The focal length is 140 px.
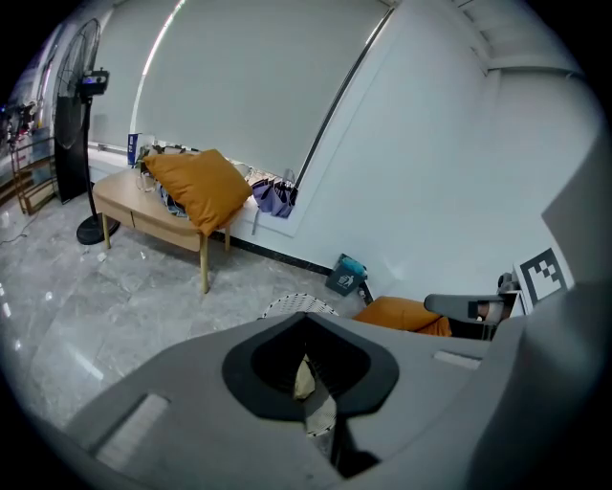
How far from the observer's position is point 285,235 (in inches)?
39.34

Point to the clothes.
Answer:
[303,379]

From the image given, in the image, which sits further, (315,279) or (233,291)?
(315,279)

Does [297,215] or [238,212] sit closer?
[238,212]

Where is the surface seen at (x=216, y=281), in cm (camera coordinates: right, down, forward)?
(-52.7, 23.6, 76.8)

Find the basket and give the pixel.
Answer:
(292, 303)

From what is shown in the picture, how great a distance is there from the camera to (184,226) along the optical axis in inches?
17.51

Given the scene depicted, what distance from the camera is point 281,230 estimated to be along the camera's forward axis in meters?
0.96

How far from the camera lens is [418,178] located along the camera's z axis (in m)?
0.76

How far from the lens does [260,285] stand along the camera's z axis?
2.912 ft

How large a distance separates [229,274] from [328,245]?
71.0 centimetres

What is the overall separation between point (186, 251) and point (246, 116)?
0.92m

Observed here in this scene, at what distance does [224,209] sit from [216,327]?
1.920ft

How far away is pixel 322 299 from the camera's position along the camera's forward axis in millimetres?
1017

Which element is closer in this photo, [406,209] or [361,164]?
[361,164]

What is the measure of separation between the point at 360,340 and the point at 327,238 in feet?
3.18

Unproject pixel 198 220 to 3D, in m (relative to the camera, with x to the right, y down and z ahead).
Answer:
(-0.366, -0.075, 0.428)

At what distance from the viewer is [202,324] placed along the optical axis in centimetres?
57.7

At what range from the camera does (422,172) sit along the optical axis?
733 millimetres
